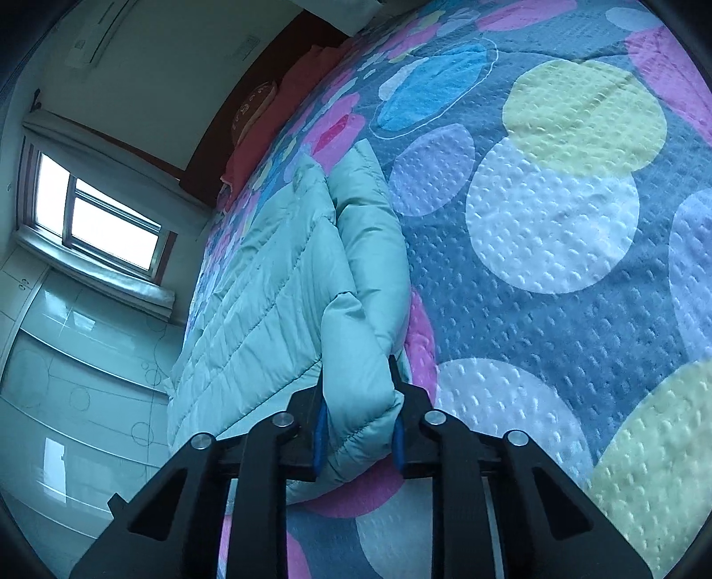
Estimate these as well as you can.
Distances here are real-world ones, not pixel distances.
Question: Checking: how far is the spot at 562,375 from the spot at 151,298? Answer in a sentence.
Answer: The straight-line distance between the spot at 562,375 and the spot at 151,298 is 257 centimeters.

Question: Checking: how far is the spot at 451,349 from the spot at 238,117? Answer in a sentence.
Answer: The straight-line distance between the spot at 451,349 and the spot at 238,117 is 142 centimeters.

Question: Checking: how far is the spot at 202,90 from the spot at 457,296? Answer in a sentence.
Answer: The straight-line distance between the spot at 202,90 and the spot at 457,296 is 188 centimeters.

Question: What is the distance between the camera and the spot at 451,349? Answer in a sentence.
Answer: In this image, the depth of the spot at 451,349 is roughly 11 centimeters.

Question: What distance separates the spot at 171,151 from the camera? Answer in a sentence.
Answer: Seen from the camera, the spot at 171,151 lies at a depth of 128 centimeters.

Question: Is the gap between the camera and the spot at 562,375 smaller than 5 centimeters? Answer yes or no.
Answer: No

